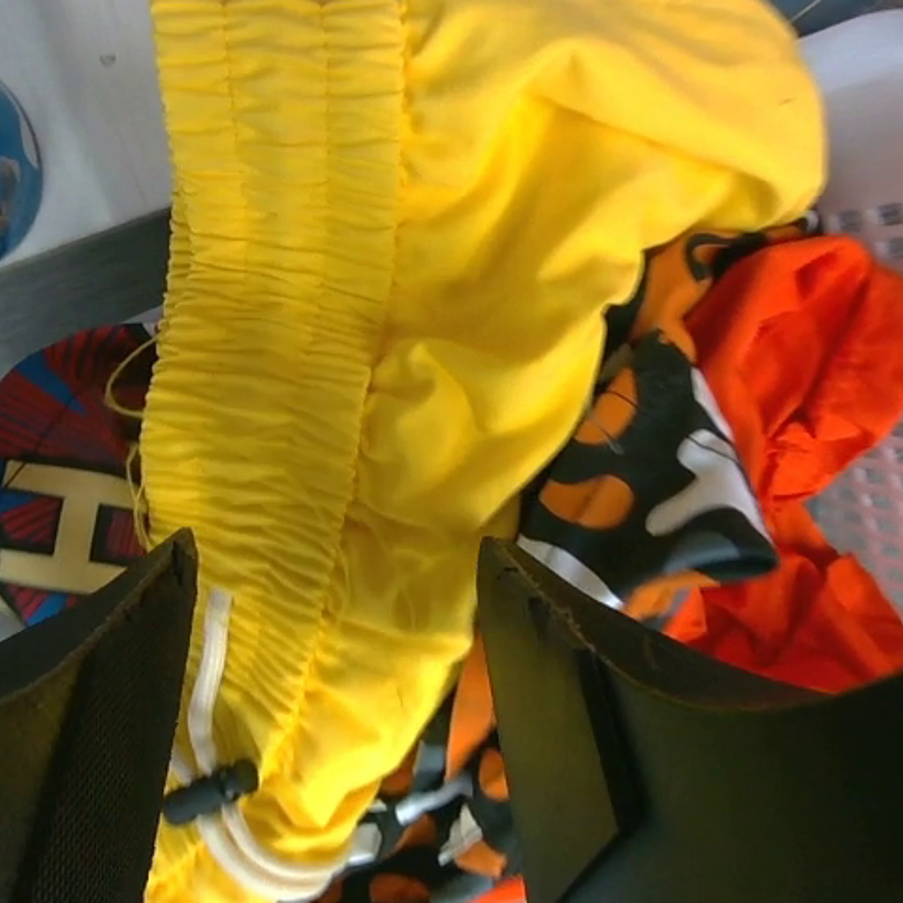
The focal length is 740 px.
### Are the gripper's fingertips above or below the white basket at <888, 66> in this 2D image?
The gripper's fingertips appear below the white basket at <888, 66> in the 2D image.

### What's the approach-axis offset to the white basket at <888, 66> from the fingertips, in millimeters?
Looks like 101 mm.

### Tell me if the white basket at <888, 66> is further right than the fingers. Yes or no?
yes

